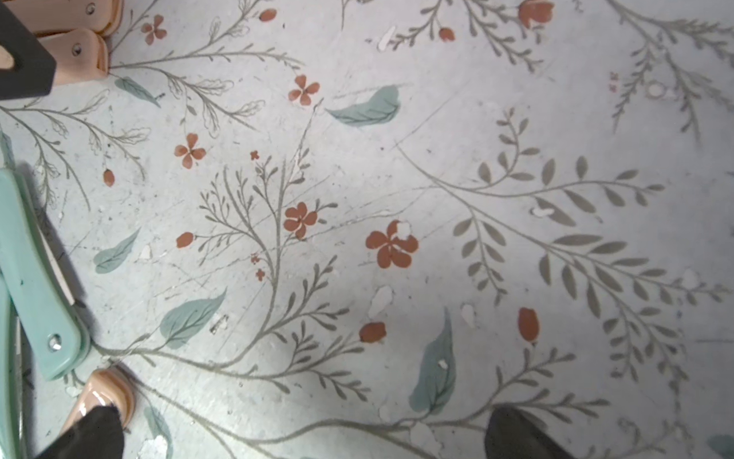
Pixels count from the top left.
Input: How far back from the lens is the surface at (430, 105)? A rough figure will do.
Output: Maybe 15 centimeters.
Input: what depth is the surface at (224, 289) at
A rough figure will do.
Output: That's 15 centimeters.
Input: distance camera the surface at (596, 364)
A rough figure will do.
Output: Looks like 13 centimeters.
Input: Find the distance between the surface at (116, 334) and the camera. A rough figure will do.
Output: The camera is 15 centimeters from the surface at (116, 334).
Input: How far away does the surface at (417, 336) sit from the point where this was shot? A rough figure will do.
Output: Somewhere near 14 centimeters.
